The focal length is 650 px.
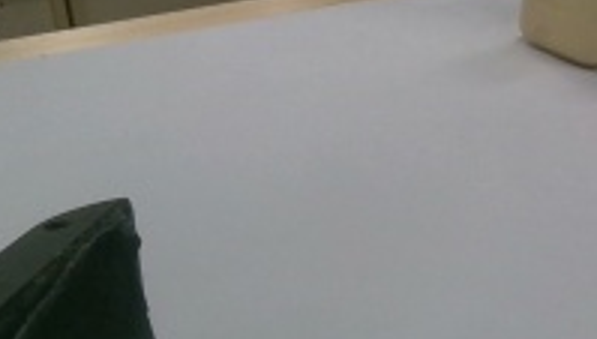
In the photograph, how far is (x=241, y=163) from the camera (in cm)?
32.8

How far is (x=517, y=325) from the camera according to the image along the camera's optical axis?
233mm

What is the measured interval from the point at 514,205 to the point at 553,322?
2.98 inches

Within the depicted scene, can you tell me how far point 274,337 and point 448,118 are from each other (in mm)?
191

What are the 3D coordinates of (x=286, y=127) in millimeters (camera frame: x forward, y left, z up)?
(360, 5, 23)

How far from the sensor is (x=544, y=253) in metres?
0.267

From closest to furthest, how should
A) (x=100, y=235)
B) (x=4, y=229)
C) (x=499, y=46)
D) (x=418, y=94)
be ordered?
(x=100, y=235) → (x=4, y=229) → (x=418, y=94) → (x=499, y=46)

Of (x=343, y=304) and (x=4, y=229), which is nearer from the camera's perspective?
(x=343, y=304)

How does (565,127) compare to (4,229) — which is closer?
(4,229)

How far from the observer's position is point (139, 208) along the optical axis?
29.7 centimetres

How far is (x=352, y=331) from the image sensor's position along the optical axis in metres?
0.233

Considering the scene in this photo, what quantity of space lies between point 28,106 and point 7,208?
96 mm

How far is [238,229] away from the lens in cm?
28.4

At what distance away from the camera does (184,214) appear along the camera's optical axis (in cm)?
29.3

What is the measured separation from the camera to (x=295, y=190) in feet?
1.015

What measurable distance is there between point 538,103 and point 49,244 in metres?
0.358

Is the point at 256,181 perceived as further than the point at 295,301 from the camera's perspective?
Yes

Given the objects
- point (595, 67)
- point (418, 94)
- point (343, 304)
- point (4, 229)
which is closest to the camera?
point (343, 304)

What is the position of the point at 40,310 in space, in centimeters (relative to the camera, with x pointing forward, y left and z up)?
(7.3, 2.7, -1.5)

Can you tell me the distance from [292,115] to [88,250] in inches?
11.50

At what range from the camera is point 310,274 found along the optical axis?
0.849 feet

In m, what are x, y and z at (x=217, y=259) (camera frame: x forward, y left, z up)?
(0.268, 0.032, -0.037)

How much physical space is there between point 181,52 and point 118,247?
36.9 cm
